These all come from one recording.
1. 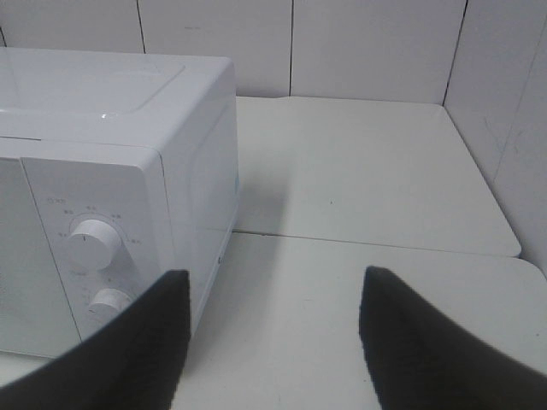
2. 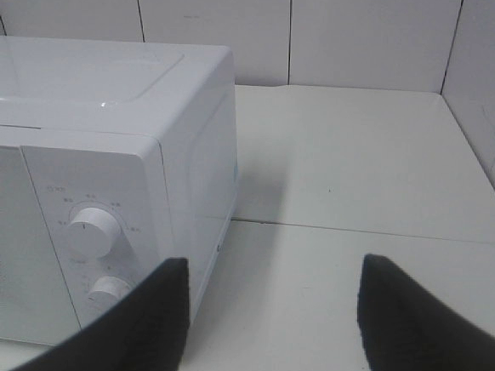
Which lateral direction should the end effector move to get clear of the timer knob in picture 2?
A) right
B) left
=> A
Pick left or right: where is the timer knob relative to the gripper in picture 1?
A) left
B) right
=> A
